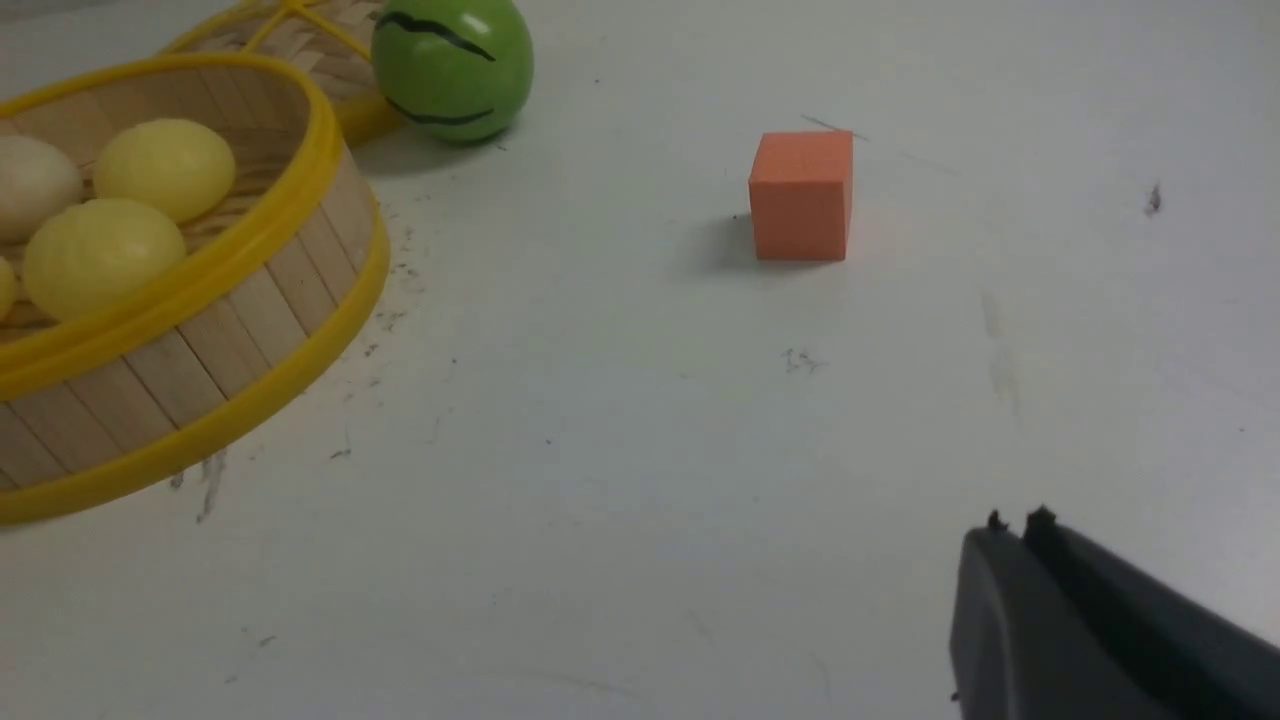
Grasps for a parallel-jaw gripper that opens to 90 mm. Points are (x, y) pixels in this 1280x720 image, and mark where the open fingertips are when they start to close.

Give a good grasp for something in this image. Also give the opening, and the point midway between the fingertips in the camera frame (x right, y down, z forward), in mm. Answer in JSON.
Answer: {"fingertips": [[734, 217], [882, 215]], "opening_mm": 57, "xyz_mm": [57, -62, 351]}

